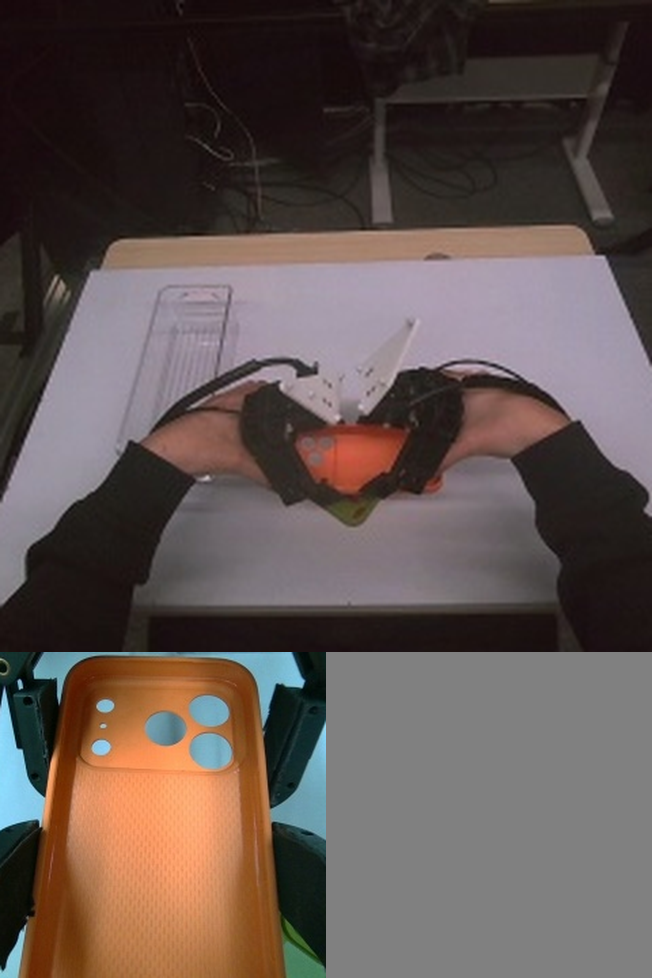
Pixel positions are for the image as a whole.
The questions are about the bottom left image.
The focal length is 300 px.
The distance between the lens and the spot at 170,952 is 8.2 cm.
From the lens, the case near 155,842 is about 9.1 cm away.
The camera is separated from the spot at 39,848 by 8.1 cm.
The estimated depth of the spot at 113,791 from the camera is 9.5 cm.
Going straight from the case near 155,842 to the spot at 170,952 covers 3.1 cm.
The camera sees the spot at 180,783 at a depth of 9.7 cm.
